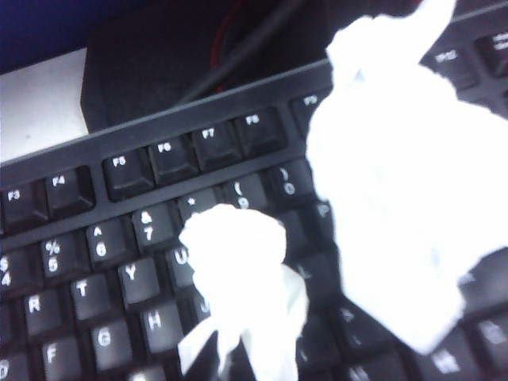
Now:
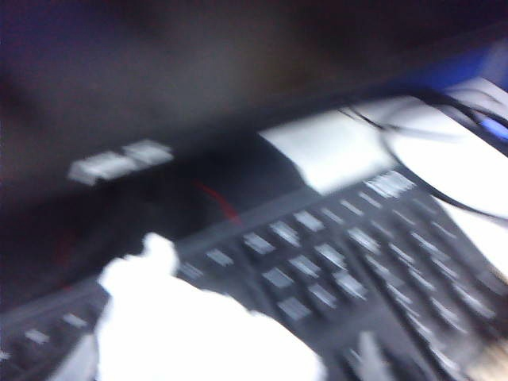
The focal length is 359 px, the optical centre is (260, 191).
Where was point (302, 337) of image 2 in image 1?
out of view
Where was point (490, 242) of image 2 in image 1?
out of view
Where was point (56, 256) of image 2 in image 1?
[209, 56]
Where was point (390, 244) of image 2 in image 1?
out of view
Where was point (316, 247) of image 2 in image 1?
out of view
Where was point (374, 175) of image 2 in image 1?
out of view
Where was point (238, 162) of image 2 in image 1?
out of view
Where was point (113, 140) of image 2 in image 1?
moved
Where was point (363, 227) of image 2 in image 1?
out of view
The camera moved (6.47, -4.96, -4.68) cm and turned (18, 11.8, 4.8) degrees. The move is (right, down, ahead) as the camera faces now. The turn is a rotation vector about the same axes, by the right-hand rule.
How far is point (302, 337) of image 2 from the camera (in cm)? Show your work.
In image 1: out of view, so can't triangulate
Estimated depth ≈ 18.7 cm
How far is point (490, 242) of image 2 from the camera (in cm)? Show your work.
In image 1: out of view, so can't triangulate
Estimated depth ≈ 25.8 cm
